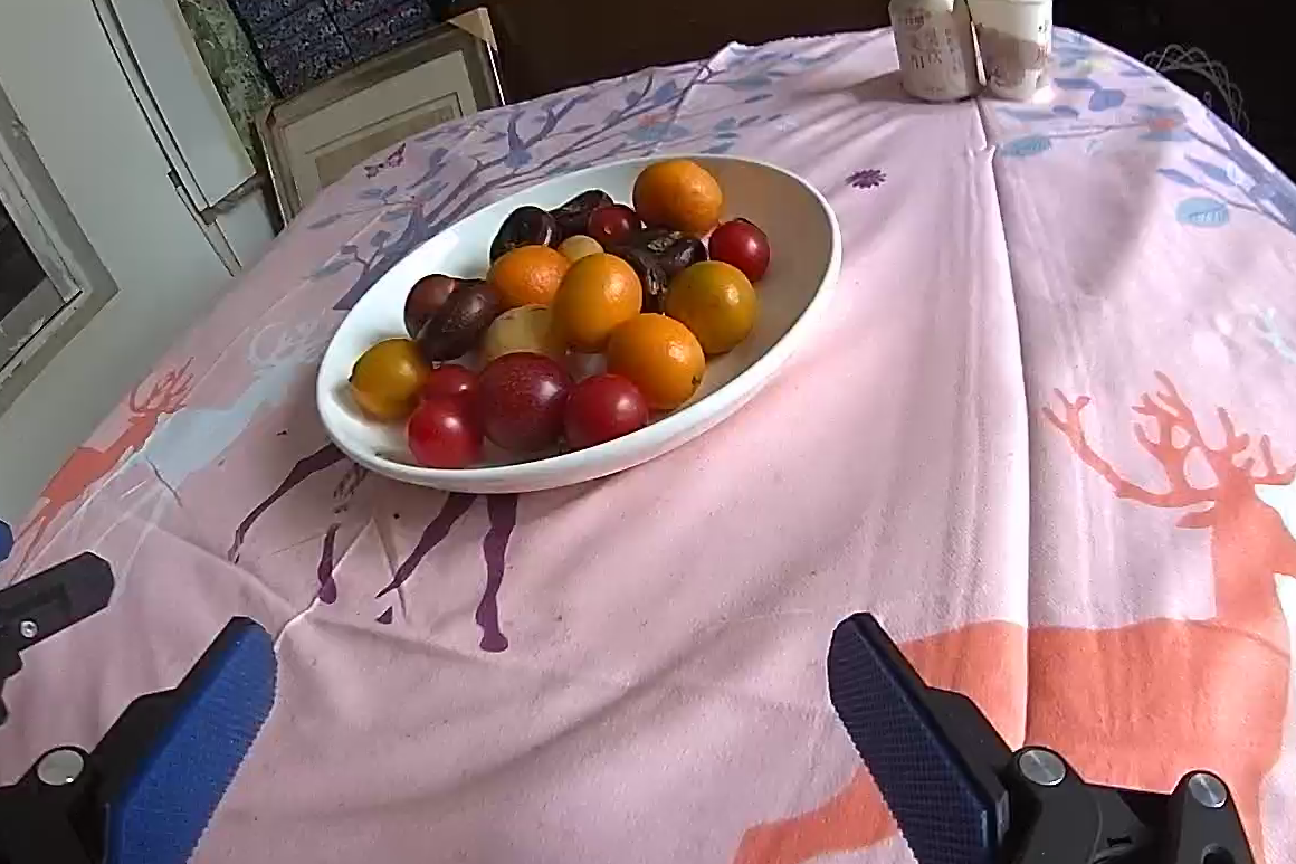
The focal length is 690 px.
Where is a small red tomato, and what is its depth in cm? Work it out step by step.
Position in the image: (607, 406)
Edges: (564, 420), (641, 394)
Size in the image = √((641 − 564)² + (420 − 394)²) = 81 px
True size ≈ 2.8 cm
Distance from the camera = focal length × true size / size in the image = 690 × 2.8 / 81 = 23.9 cm
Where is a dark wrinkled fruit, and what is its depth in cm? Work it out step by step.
Position in the image: (465, 315)
Edges: (430, 361), (488, 283)
Size in the image = √((488 − 430)² + (361 − 283)²) = 97 px
True size ≈ 4.5 cm
Distance from the camera = focal length × true size / size in the image = 690 × 4.5 / 97 = 32.0 cm
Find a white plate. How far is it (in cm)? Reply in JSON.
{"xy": [800, 224], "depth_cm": 30.0}
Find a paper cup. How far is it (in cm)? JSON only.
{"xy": [1010, 12], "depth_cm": 33.8}
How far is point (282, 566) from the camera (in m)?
0.290
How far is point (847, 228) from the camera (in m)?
0.330
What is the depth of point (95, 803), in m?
0.061
